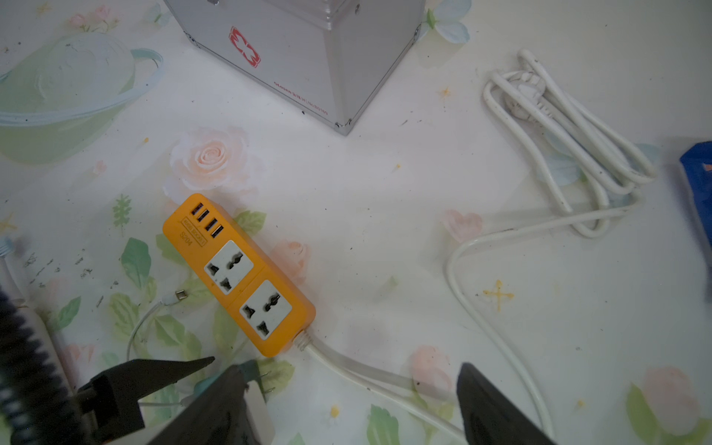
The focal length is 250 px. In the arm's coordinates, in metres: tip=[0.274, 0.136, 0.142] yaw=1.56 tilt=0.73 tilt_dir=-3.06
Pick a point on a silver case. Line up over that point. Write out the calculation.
Silver case: at (330, 47)
Going straight down, the gripper lands at: (364, 333)
Error right in the image ≈ -0.021 m
Error up in the image ≈ 0.200 m
Image right, in the arm's axes = (cos(yaw), sin(yaw)) = (cos(1.56), sin(1.56)) = (0.011, 1.000)
Image up, in the arm's axes = (-sin(yaw), cos(yaw)) = (-1.000, 0.011)
Move = error right × image right + error up × image up = -0.021 × (0.011, 1.000) + 0.200 × (-1.000, 0.011) = (-0.200, -0.019) m
Target = tip + move = (0.274, 0.136) + (-0.200, -0.019) = (0.074, 0.117) m
Length of the move = √((-0.200)² + (-0.019)²) = 0.201 m
Lined up before the move (within 0.02 m)? 0.201 ≥ 0.02, so no
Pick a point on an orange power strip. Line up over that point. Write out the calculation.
Orange power strip: at (270, 309)
Going straight down, the gripper lands at: (364, 333)
Error right in the image ≈ -0.077 m
Error up in the image ≈ 0.020 m
Image right, in the arm's axes = (cos(yaw), sin(yaw)) = (cos(1.56), sin(1.56)) = (0.011, 1.000)
Image up, in the arm's axes = (-sin(yaw), cos(yaw)) = (-1.000, 0.011)
Move = error right × image right + error up × image up = -0.077 × (0.011, 1.000) + 0.020 × (-1.000, 0.011) = (-0.021, -0.077) m
Target = tip + move = (0.274, 0.136) + (-0.021, -0.077) = (0.253, 0.059) m
Length of the move = √((-0.021)² + (-0.077)²) = 0.080 m
Lined up before the move (within 0.02 m)? 0.080 ≥ 0.02, so no
